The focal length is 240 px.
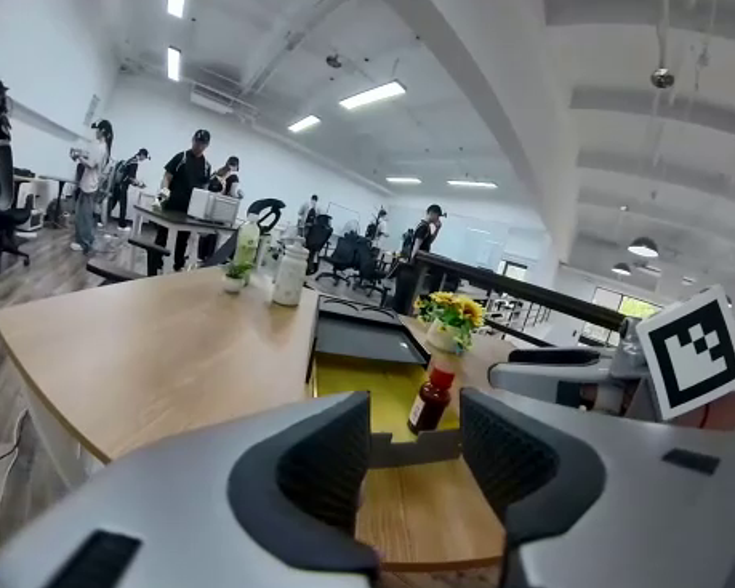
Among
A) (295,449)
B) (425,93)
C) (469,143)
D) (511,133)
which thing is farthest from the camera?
(469,143)

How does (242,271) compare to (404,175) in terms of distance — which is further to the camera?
(404,175)

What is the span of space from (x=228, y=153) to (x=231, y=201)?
3.428 m

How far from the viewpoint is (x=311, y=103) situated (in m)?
4.149

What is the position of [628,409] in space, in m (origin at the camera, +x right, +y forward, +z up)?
(0.167, 0.096, -0.084)

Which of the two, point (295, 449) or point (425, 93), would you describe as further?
point (425, 93)

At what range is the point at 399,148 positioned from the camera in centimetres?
508.5

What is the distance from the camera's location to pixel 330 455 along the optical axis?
7.5cm

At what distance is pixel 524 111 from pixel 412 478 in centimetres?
240.9

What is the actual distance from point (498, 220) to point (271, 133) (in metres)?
5.397

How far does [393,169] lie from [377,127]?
5.011ft

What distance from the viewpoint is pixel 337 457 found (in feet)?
0.255

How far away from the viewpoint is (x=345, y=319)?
1.713 feet

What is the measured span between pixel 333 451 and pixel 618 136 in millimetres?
4604

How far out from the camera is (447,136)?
12.826 feet

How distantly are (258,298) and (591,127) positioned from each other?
4444mm

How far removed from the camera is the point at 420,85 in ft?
9.279

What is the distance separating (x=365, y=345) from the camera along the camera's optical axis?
431 mm

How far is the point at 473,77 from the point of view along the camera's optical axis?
1.043 metres

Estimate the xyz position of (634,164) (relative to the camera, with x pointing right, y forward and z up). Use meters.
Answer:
(4.164, 2.064, 2.068)

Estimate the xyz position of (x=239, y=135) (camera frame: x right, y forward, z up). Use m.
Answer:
(-2.845, 4.390, 3.236)

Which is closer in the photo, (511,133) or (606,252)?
(511,133)

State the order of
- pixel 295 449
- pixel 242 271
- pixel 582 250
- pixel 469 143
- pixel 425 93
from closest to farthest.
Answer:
1. pixel 295 449
2. pixel 242 271
3. pixel 425 93
4. pixel 469 143
5. pixel 582 250
